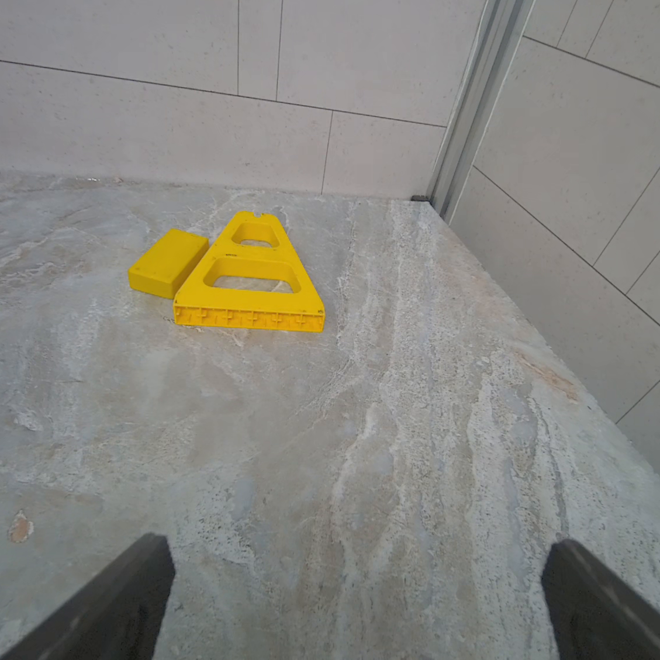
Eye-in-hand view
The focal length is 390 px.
[request] Moving forward 10 inches along where it's aimed, does the hand stay short of the small yellow block @ (156, 276)?
[reply] no
[request] gap between jaw tips and the yellow triangular stand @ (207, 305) (inches)?
[reply] 7.9 inches
[request] From the wrist camera, does the small yellow block @ (156, 276) show up left or right of the gripper?
[reply] left
